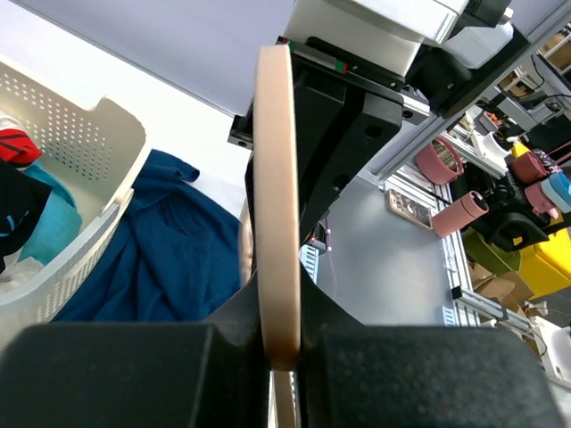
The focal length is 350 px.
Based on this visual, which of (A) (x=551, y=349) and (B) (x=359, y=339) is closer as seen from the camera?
(B) (x=359, y=339)

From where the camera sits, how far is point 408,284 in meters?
0.78

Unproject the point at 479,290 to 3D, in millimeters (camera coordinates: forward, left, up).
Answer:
(1845, -1031, -391)

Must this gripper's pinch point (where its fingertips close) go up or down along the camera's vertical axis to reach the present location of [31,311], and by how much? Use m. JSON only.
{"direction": "down", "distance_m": 0.070}

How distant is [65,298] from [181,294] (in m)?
0.13

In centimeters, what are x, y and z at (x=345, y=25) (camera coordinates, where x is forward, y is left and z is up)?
(14.2, -2.4, 7.9)

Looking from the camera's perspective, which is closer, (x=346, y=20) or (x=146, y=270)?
(x=346, y=20)

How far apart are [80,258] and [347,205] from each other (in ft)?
1.99

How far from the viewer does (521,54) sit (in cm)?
39.0

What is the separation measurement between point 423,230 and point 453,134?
652 millimetres

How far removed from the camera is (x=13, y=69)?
399mm

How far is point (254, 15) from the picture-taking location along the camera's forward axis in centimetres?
69.1

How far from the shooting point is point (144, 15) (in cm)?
71.7

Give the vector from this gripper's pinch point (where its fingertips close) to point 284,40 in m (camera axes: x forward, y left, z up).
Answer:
(0.001, -0.001, 0.096)

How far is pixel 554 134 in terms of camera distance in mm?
2525

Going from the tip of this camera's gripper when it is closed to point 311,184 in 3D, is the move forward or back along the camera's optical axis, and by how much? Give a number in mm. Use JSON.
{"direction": "forward", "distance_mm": 29}

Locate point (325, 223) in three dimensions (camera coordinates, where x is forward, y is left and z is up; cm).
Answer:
(74.4, -8.2, -1.3)

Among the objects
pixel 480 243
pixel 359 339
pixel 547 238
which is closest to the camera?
pixel 359 339

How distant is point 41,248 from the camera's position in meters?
0.41

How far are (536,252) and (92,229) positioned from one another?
7.678ft

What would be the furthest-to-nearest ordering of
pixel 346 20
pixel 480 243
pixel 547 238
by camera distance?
pixel 480 243 → pixel 547 238 → pixel 346 20

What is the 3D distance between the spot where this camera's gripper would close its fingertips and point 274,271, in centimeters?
9.1

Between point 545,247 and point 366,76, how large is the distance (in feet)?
7.78

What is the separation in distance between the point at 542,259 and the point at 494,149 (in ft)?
3.46

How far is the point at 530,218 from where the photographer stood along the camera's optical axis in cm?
179.9

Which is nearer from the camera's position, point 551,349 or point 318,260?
point 318,260

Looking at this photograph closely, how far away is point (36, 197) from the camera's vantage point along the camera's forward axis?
36.9cm
